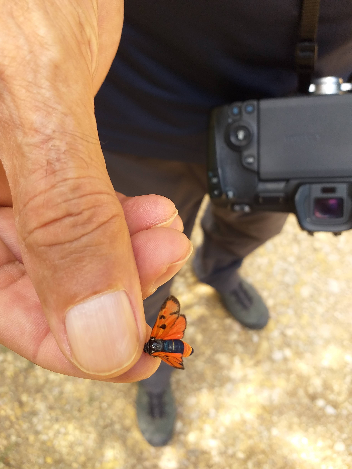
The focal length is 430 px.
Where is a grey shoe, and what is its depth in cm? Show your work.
Position in the image: (156, 415)
Edge pixels: (140, 383), (160, 445)
Apparent span = sqrt((160 - 140)^2 + (445 - 383)^2) = 65 px
Physical span ≈ 16.4 cm
Distance = focal length * physical span / apparent span = 430 * 16.4 / 65 = 108.5 cm
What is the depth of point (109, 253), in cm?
41.5
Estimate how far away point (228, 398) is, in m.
1.12
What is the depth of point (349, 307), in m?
1.28
